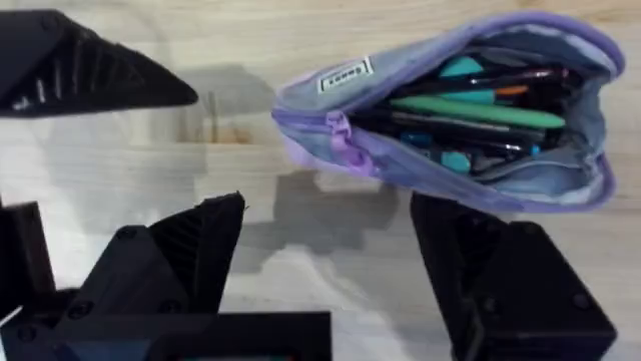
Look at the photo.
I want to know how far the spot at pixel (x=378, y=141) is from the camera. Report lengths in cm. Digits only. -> 20.7
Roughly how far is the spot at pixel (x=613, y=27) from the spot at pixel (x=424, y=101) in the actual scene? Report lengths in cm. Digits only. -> 14.7
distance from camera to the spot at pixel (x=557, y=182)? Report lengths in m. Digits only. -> 0.217
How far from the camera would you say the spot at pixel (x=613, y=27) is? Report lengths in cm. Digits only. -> 26.0
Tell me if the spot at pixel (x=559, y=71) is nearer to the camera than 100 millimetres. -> no
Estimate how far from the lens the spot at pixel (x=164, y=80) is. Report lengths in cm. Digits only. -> 18.4
